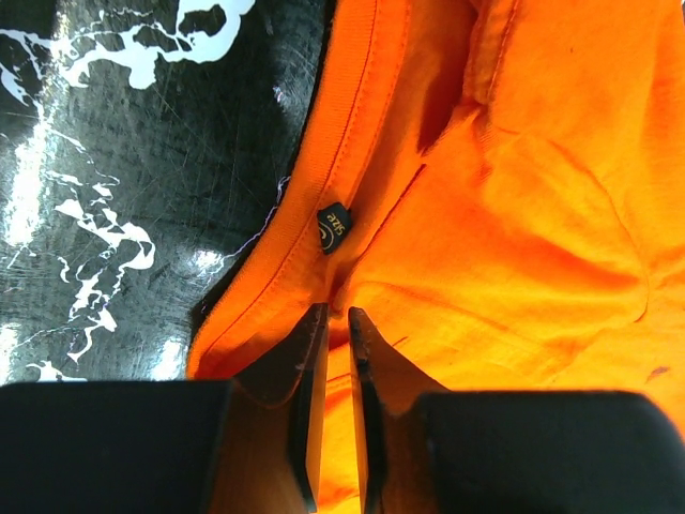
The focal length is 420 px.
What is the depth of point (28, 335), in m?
0.14
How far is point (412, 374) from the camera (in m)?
0.09
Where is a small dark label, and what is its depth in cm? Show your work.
Pixel: (334, 218)
Opposite edges: (331, 205), (338, 246)
Size in pixels = sqrt((338 - 331)**2 + (246 - 205)**2) = 42 px
True size ~ 1.4 cm
Depth = focal length * true size / size in pixels = 420 * 1.4 / 42 = 14.0 cm
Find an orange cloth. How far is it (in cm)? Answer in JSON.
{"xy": [498, 139], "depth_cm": 12.7}
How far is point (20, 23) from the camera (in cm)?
9.3
